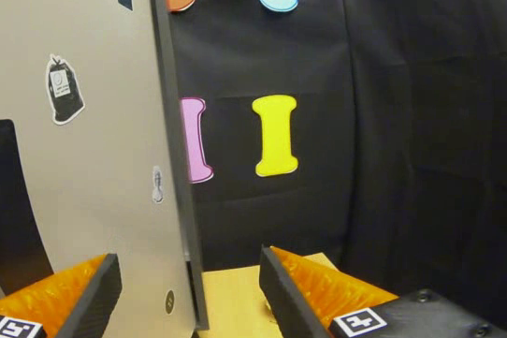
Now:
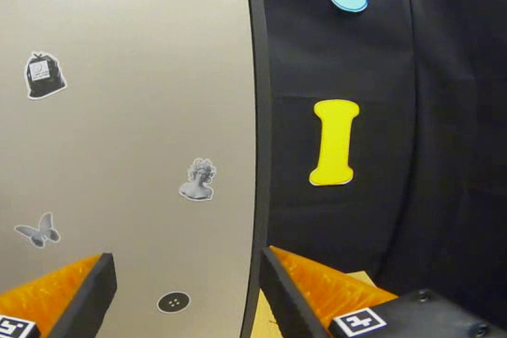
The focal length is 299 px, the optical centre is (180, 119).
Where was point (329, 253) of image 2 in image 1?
[287, 237]
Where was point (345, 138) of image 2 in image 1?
[286, 130]
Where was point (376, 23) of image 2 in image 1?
[309, 20]
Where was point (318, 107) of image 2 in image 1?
[256, 104]
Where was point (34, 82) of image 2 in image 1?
moved
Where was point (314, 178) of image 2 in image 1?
[260, 170]
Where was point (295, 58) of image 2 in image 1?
[230, 61]
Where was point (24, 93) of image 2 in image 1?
moved
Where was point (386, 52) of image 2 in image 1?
[320, 47]
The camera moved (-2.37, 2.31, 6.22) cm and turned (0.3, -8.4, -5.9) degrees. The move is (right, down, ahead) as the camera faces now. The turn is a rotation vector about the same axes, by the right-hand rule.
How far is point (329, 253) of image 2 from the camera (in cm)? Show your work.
In image 1: (287, 237)
Lens distortion: too large to triangulate
Estimated depth ≈ 75.7 cm
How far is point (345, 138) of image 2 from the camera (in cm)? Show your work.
In image 1: (286, 130)
Lens distortion: too large to triangulate
Estimated depth ≈ 74.5 cm
